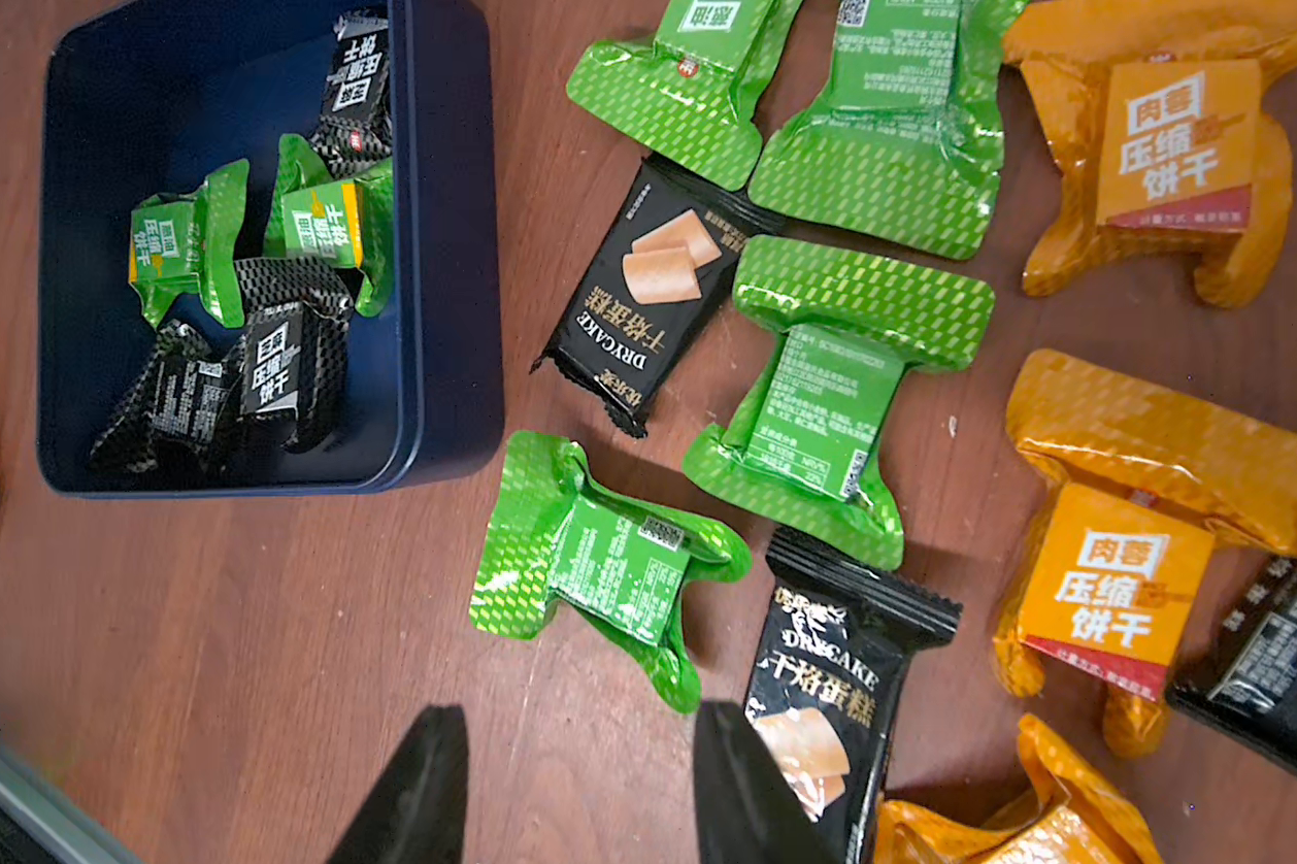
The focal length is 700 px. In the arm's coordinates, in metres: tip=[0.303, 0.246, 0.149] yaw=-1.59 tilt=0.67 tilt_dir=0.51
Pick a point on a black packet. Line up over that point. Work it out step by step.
Black packet: pixel (613, 350)
Where the gripper would land: (756, 572)
Gap right in the picture ≈ -0.042 m
Gap up in the picture ≈ 0.066 m
Picture right, in the arm's axes = (cos(yaw), sin(yaw)) = (cos(-1.59), sin(-1.59)) = (-0.019, -1.000)
Picture up, in the arm's axes = (-sin(yaw), cos(yaw)) = (1.000, -0.019)
Move = gap right * picture right + gap up * picture up = -0.042 * (-0.019, -1.000) + 0.066 * (1.000, -0.019) = (0.067, 0.041) m
New position = tip + move = (0.303, 0.246) + (0.067, 0.041) = (0.370, 0.287) m
Distance to move = sqrt(0.067^2 + 0.041^2) = 0.079 m
Lined up to begin with (within 0.02 m)? 0.079 >= 0.02, so no
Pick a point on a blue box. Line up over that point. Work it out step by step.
Blue box: pixel (180, 84)
Where the gripper would land: (756, 572)
Gap right in the picture ≈ -0.278 m
Gap up in the picture ≈ 0.200 m
Picture right, in the arm's axes = (cos(yaw), sin(yaw)) = (cos(-1.59), sin(-1.59)) = (-0.019, -1.000)
Picture up, in the arm's axes = (-sin(yaw), cos(yaw)) = (1.000, -0.019)
Move = gap right * picture right + gap up * picture up = -0.278 * (-0.019, -1.000) + 0.200 * (1.000, -0.019) = (0.205, 0.274) m
New position = tip + move = (0.303, 0.246) + (0.205, 0.274) = (0.508, 0.520) m
Distance to move = sqrt(0.205^2 + 0.274^2) = 0.342 m
Lined up to begin with (within 0.02 m)? 0.342 >= 0.02, so no
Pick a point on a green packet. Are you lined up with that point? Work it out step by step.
Green packet: pixel (868, 316)
Where the gripper would land: (756, 572)
Gap right in the picture ≈ 0.036 m
Gap up in the picture ≈ 0.073 m
Picture right, in the arm's axes = (cos(yaw), sin(yaw)) = (cos(-1.59), sin(-1.59)) = (-0.019, -1.000)
Picture up, in the arm's axes = (-sin(yaw), cos(yaw)) = (1.000, -0.019)
Move = gap right * picture right + gap up * picture up = 0.036 * (-0.019, -1.000) + 0.073 * (1.000, -0.019) = (0.072, -0.037) m
New position = tip + move = (0.303, 0.246) + (0.072, -0.037) = (0.375, 0.209) m
Distance to move = sqrt(0.072^2 + (-0.037)^2) = 0.081 m
Lined up (within 0.02 m)? 0.081 >= 0.02, so no
